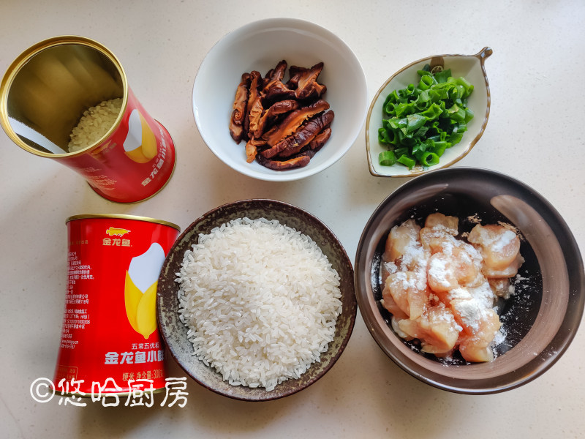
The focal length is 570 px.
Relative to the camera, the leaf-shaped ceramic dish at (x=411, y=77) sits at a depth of 40 centimeters.
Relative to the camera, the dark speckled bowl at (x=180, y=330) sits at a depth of 37 centimeters.
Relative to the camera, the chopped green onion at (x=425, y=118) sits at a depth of 39 centimeters.
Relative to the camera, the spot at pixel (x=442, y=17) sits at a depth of 43 centimeters.
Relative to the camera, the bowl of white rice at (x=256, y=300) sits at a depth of 36 centimeters.
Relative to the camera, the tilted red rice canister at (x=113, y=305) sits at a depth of 35 centimeters.
